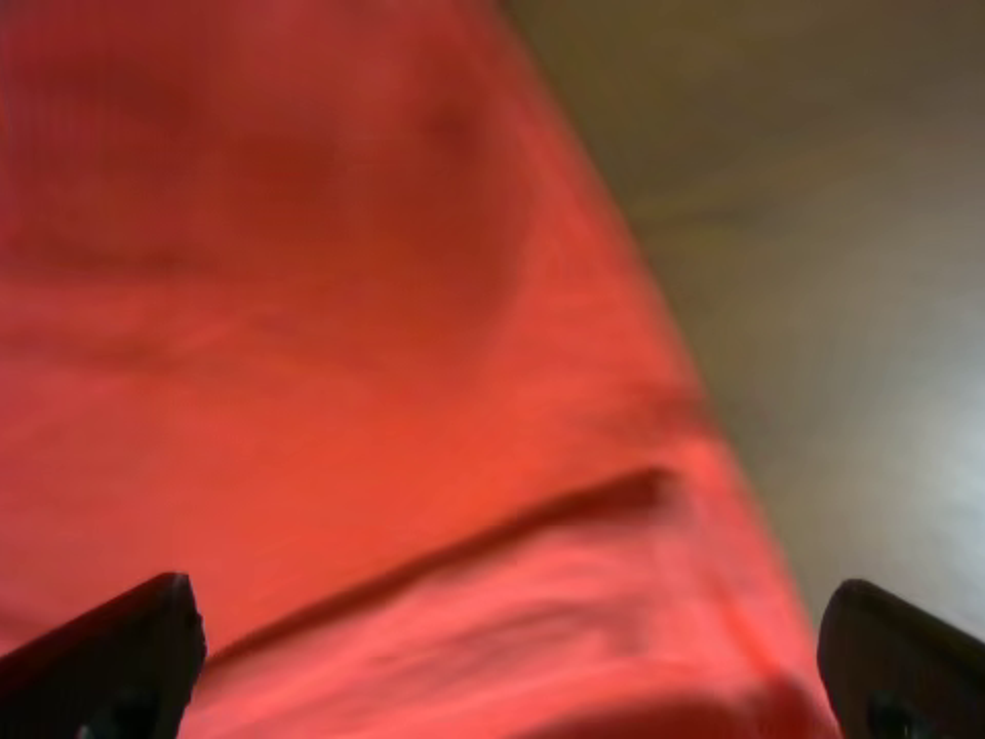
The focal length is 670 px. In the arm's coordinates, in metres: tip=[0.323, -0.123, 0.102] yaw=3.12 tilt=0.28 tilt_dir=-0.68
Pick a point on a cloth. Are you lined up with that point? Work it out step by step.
Cloth: pixel (263, 331)
Going straight down, the gripper lands at: (597, 392)
Offset right in the image ≈ -0.111 m
Offset up in the image ≈ 0.013 m
Image right, in the arm's axes = (cos(yaw), sin(yaw)) = (cos(3.12), sin(3.12)) = (-1.000, 0.022)
Image up, in the arm's axes = (-sin(yaw), cos(yaw)) = (-0.022, -1.000)
Move = offset right * image right + offset up * image up = -0.111 * (-1.000, 0.022) + 0.013 * (-0.022, -1.000) = (0.111, -0.015) m
New position = tip + move = (0.323, -0.123) + (0.111, -0.015) = (0.434, -0.138) m
Distance to move = sqrt(0.111^2 + (-0.015)^2) = 0.112 m
Lined up (within 0.02 m)? 0.112 >= 0.02, so no
